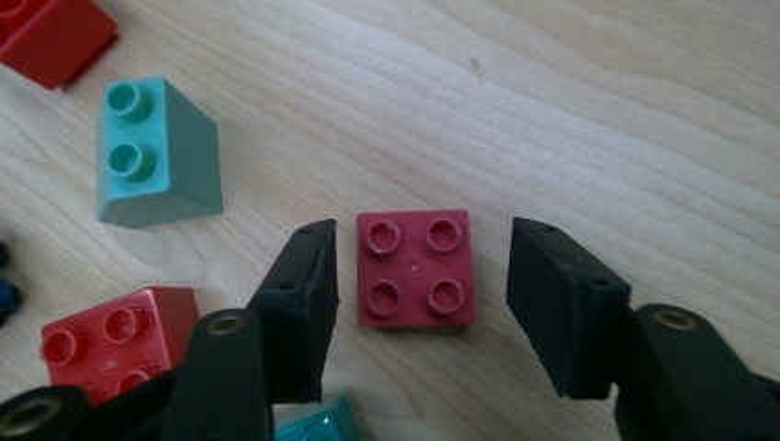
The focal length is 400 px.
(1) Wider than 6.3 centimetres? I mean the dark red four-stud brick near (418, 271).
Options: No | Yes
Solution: No
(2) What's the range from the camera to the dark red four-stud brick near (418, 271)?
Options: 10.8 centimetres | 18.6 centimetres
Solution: 10.8 centimetres
